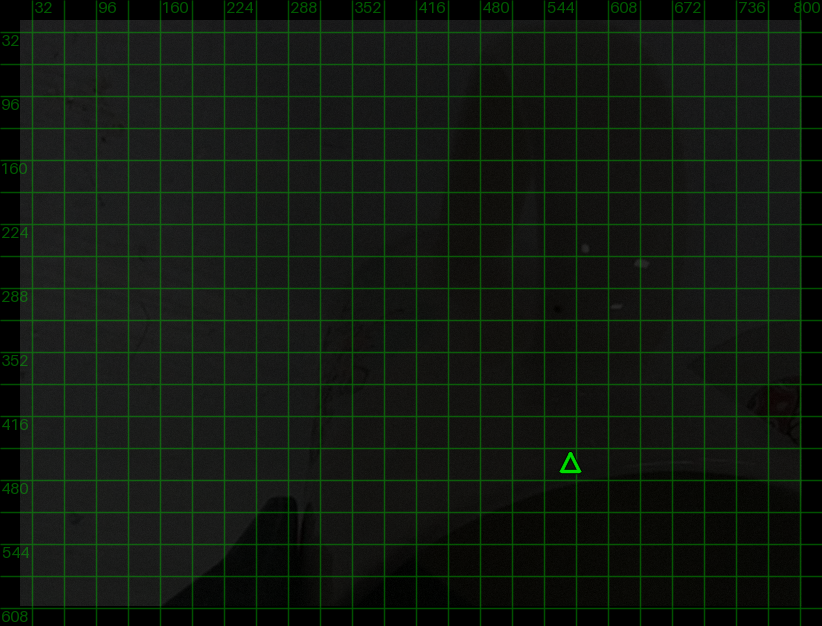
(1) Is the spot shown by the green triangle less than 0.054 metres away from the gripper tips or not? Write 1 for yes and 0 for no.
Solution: 0
